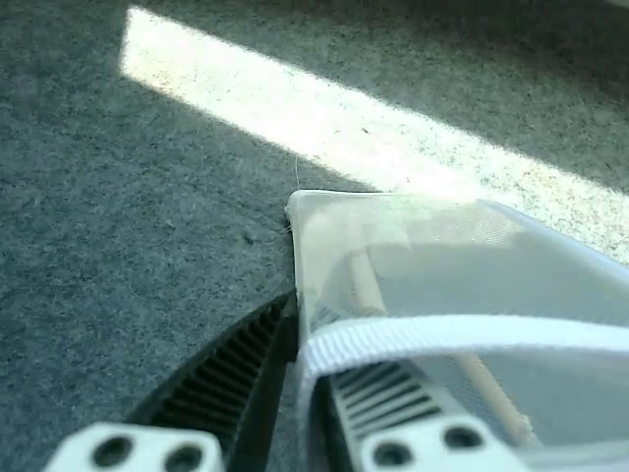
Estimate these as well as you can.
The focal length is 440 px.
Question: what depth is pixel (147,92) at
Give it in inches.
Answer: About 13.0 inches from the camera.

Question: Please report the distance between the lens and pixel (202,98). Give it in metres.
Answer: 0.329 metres.

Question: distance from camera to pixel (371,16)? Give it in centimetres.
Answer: Close to 36.2 centimetres.

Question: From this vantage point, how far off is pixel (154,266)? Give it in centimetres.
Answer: About 27.9 centimetres.

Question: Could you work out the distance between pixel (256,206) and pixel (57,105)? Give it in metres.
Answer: 0.167 metres

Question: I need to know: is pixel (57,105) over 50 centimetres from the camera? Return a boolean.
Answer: False

